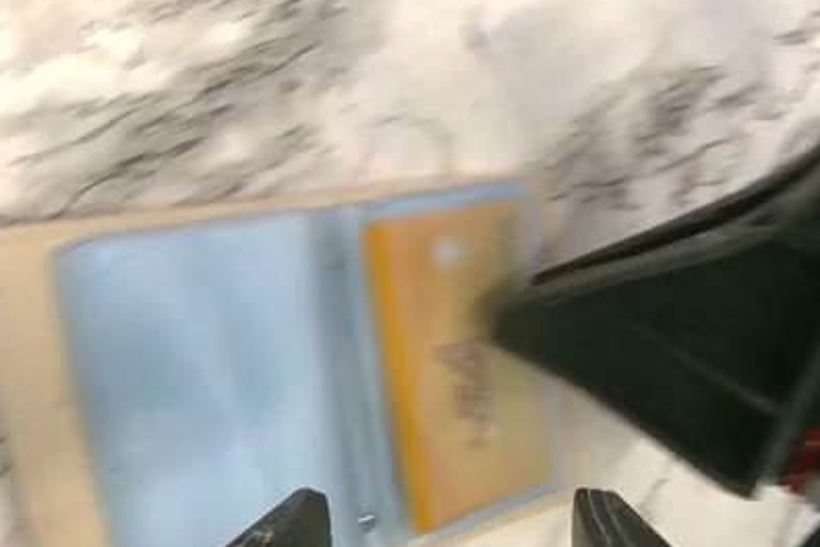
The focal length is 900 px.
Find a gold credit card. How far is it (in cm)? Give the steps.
Position in the image: (444, 255)
Edges: (441, 212), (482, 509)
Size in pixels = √((482 − 441)² + (509 − 212)²) = 300 px
Physical size ≈ 8.7 cm
Distance = focal length × physical size / size in pixels = 900 × 8.7 / 300 = 26.1 cm
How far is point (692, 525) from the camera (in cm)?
34.9
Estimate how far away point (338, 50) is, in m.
0.22
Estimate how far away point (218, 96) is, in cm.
20.7
